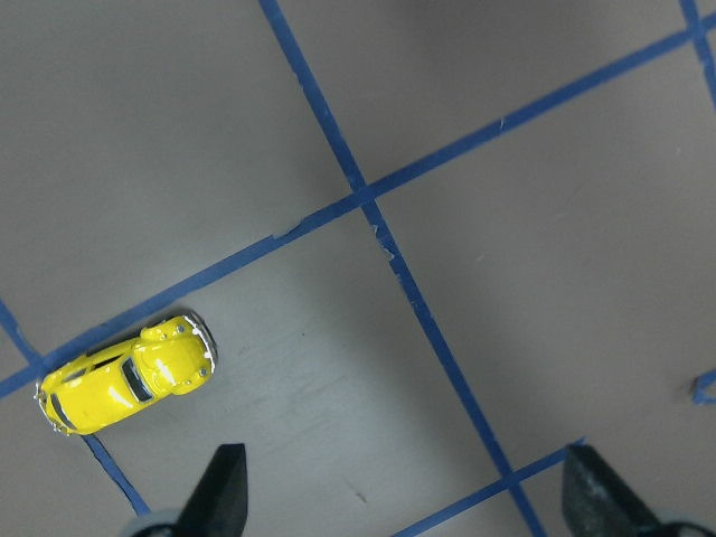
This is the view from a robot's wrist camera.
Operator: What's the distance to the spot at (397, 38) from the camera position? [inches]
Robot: 11.8
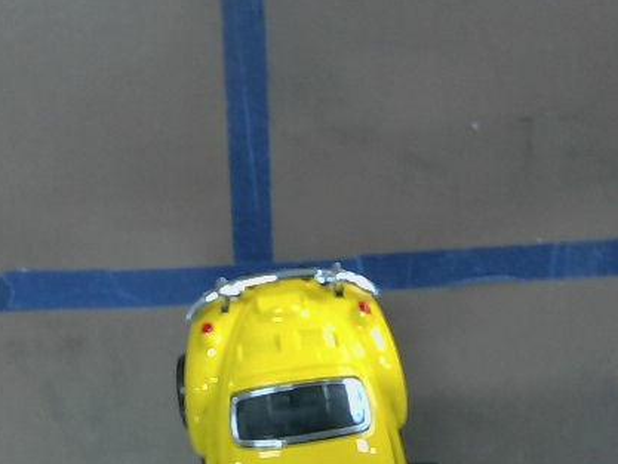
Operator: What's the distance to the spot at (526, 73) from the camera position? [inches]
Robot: 6.7
